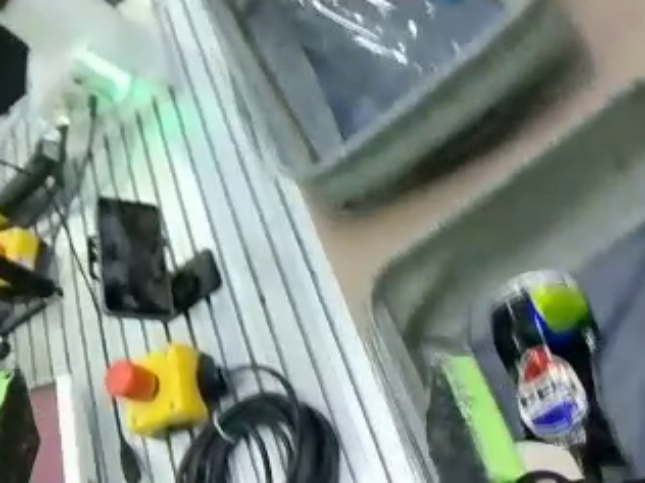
- the surface at column 339, row 426 to the basket located at column 517, row 196 dist: 0.312 m.
- viewer distance to the basket located at column 517, row 196: 0.415 m.
- the surface at column 513, row 426 distance from lens: 0.422 m.
- camera-to-surface at column 515, row 127 distance: 0.505 m.
- the surface at column 513, row 426 to the surface at column 515, row 127 dist: 0.206 m.
- 3D dist the surface at column 9, row 208 to the surface at column 19, row 237: 0.092 m.
